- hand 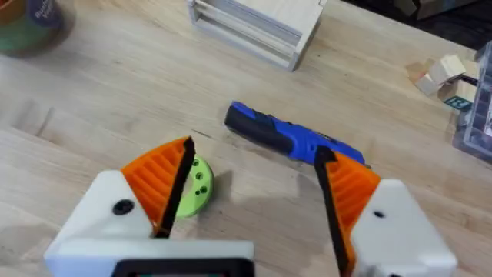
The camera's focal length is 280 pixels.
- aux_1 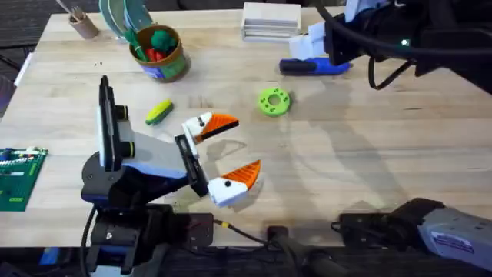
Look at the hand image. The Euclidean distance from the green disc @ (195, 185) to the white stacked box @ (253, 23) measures 258 mm.
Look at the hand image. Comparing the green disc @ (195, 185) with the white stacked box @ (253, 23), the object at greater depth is the white stacked box.
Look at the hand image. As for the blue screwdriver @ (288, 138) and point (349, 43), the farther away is point (349, 43).
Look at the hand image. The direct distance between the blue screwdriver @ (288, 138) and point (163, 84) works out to 207 mm.
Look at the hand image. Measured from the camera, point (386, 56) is 470 mm away.
